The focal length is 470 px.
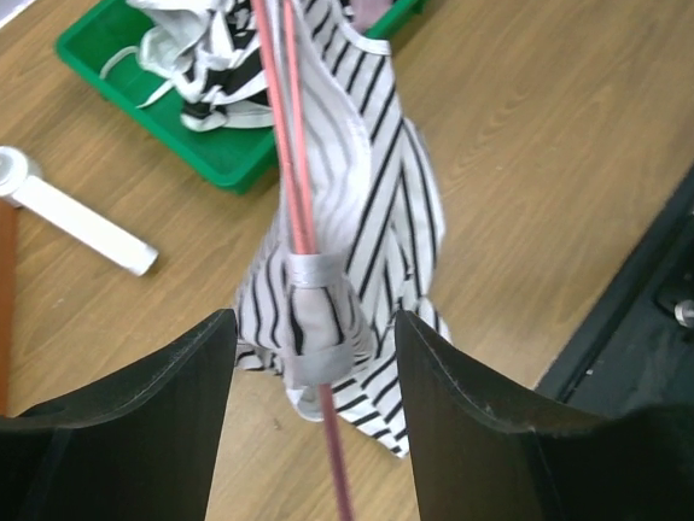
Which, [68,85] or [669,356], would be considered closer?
[669,356]

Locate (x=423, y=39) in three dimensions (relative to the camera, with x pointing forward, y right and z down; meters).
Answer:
(0.542, 0.087, -0.254)

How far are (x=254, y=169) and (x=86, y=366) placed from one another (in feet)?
0.809

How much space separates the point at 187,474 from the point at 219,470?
0.360 m

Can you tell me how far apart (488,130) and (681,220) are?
219 mm

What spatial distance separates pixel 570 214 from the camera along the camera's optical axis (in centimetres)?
49.2

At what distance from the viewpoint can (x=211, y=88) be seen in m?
0.463

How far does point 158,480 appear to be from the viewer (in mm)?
84

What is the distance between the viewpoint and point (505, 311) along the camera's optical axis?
0.464 metres

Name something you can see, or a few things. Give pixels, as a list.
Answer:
- pink hanger (297, 195)

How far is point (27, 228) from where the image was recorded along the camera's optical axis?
47.2cm

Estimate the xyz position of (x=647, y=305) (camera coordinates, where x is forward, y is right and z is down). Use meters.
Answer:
(0.470, 0.297, 0.045)

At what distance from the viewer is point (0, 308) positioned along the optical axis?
43.3 centimetres

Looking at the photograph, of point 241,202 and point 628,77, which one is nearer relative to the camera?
point 241,202

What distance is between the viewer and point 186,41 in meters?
0.461

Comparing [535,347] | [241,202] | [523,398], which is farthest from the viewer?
[241,202]

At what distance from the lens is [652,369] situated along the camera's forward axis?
45.3cm

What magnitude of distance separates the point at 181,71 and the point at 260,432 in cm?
35.9
